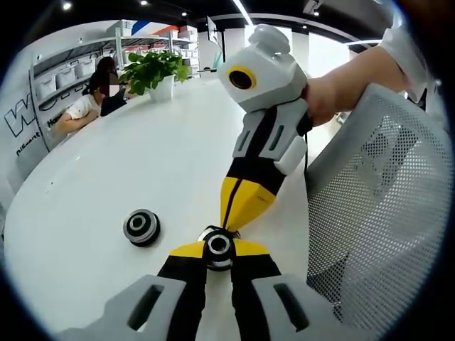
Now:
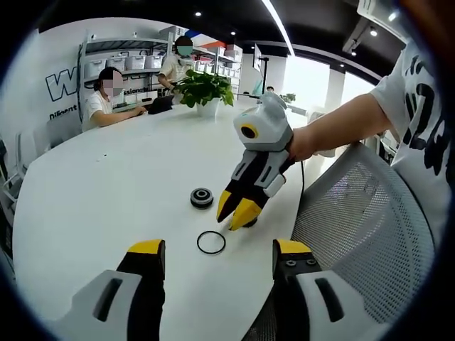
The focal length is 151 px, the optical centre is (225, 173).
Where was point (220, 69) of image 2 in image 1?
[176, 52]
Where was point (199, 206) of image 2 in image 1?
[140, 243]
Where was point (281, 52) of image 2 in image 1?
[238, 24]
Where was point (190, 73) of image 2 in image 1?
[134, 57]
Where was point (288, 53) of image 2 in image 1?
[246, 23]
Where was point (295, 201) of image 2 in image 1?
[299, 189]
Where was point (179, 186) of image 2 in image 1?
[116, 208]
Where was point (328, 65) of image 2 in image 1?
[289, 29]
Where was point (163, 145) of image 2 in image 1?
[106, 149]
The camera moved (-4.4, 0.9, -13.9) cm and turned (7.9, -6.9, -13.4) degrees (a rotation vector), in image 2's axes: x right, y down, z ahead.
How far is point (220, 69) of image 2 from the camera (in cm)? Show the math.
Same point in image 1: (176, 52)
Lens distortion: too large to triangulate
Depth by eye ≈ 318.8 cm
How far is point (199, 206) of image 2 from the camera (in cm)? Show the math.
Same point in image 1: (140, 243)
Lens distortion: too large to triangulate
Depth by eye ≈ 26.6 cm
